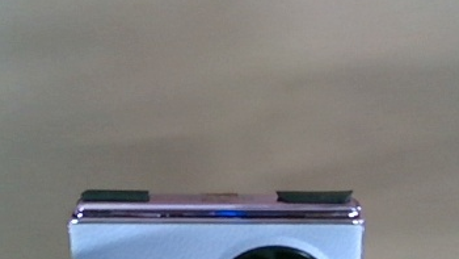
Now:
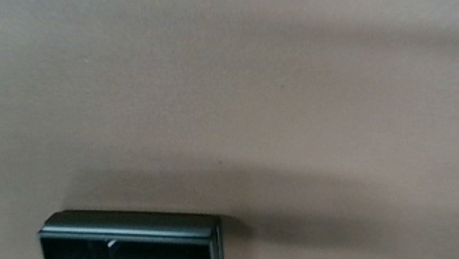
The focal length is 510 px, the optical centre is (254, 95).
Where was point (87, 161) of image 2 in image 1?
out of view
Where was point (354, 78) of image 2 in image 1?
out of view
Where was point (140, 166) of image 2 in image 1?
out of view
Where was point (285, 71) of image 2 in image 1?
out of view
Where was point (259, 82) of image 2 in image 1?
out of view
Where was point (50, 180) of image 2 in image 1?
out of view
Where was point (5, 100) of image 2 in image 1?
out of view
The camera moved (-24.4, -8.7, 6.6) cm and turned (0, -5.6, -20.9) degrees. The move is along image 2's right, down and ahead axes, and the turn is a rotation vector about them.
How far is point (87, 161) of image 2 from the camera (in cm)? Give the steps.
In image 1: out of view, so can't triangulate
Estimated depth ≈ 20.7 cm
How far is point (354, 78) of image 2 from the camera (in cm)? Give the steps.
In image 1: out of view, so can't triangulate
Estimated depth ≈ 17.9 cm
